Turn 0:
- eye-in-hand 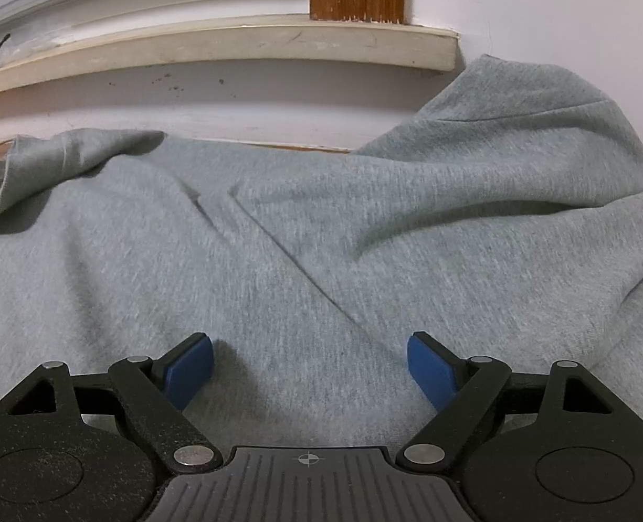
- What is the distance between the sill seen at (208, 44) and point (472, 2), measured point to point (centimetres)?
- About 19 cm, straight-line.
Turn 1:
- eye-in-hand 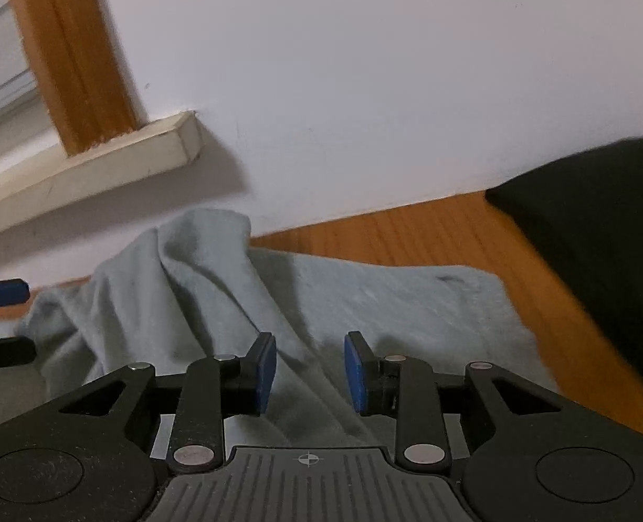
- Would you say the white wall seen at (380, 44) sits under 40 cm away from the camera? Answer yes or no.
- Yes.
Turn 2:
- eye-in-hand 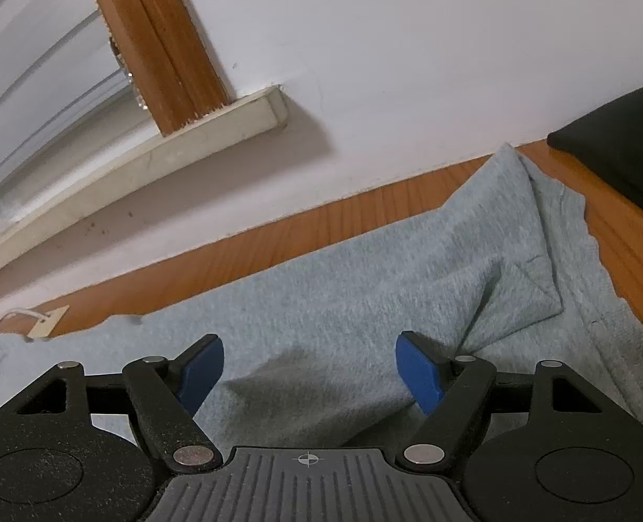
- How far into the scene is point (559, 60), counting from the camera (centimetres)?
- Roughly 24 cm.
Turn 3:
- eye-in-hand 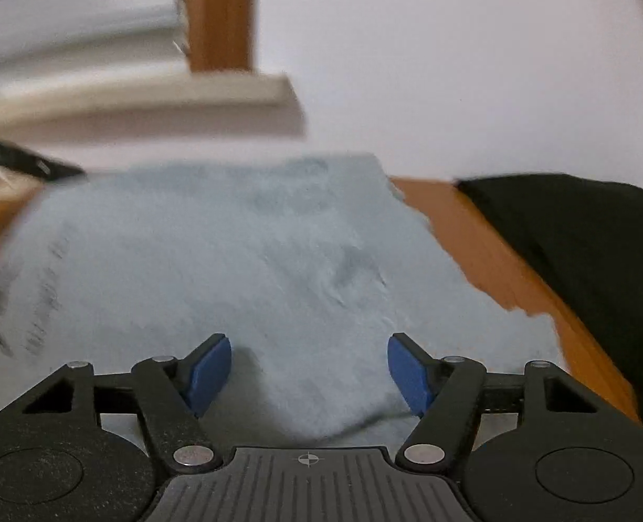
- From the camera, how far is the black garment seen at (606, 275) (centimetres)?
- About 24 cm from the camera.
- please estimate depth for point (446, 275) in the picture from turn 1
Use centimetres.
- 23 cm.
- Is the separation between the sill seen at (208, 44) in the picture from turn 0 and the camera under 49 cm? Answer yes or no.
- Yes.
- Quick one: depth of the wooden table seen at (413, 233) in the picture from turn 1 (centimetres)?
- Around 29 cm.
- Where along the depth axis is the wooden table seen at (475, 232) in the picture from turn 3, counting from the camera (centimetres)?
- 34 cm from the camera.
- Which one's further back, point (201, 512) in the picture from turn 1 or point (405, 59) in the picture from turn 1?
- I think point (405, 59) in the picture from turn 1.
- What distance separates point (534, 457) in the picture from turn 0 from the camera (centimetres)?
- Depth: 5 cm.
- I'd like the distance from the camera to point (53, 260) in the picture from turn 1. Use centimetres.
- 30 cm or so.
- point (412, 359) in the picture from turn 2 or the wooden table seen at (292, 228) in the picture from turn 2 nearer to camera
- That would be point (412, 359) in the picture from turn 2.
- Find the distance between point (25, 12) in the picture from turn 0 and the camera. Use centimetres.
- That's 26 cm.
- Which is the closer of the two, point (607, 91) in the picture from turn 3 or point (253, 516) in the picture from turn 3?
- Point (253, 516) in the picture from turn 3 is closest.
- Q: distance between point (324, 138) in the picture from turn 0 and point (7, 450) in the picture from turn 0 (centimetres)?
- Estimated: 28 cm.
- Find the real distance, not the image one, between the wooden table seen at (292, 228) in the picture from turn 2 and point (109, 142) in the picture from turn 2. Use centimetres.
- That's roughly 23 cm.
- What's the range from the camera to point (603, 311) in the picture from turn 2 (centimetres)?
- I'd estimate 13 cm.
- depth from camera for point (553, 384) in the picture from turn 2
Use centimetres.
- The camera is 8 cm from point (553, 384) in the picture from turn 2.
